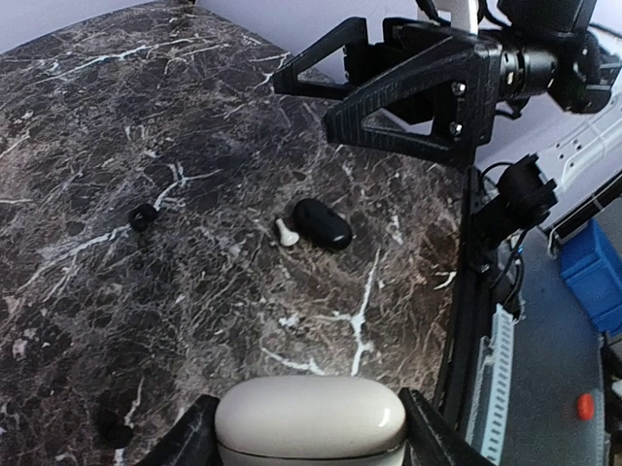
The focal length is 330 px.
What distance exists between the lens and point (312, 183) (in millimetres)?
387

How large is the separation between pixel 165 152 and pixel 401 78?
0.268m

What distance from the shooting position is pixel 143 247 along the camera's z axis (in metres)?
0.259

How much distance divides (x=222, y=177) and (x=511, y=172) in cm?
38.7

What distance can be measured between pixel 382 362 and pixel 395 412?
23.9 centimetres

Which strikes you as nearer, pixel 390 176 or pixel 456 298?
pixel 456 298

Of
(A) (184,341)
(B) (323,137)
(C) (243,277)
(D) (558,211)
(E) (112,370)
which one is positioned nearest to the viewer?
(E) (112,370)

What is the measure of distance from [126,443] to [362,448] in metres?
0.188

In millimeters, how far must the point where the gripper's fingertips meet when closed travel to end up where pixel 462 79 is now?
146

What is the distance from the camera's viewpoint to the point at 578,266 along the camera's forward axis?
0.534 meters

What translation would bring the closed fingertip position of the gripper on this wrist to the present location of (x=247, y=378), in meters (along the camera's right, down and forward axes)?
(-0.045, 0.056, 0.145)

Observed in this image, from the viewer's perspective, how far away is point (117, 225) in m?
0.258

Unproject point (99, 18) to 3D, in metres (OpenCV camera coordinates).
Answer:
(-0.346, -0.367, 0.411)

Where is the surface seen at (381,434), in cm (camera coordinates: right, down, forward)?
(1.9, 4.8, 6.9)

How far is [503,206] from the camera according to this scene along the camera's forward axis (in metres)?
0.430

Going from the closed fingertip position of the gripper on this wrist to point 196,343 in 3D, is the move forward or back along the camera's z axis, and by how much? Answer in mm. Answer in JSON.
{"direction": "forward", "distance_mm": 144}

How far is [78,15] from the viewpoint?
39.5 centimetres

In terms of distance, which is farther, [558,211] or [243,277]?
[558,211]

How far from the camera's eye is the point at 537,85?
0.182m

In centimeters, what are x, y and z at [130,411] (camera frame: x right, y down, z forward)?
(-11.9, 12.2, 18.7)

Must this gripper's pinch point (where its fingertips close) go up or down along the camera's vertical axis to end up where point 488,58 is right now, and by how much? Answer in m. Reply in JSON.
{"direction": "up", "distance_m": 0.133}

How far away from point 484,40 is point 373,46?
3.75 inches

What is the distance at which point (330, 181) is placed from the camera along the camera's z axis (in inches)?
15.91

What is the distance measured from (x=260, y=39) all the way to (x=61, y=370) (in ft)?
2.005

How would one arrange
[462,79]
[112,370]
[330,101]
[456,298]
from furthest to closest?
1. [330,101]
2. [456,298]
3. [112,370]
4. [462,79]

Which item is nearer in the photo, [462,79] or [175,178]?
[462,79]

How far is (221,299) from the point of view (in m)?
0.265
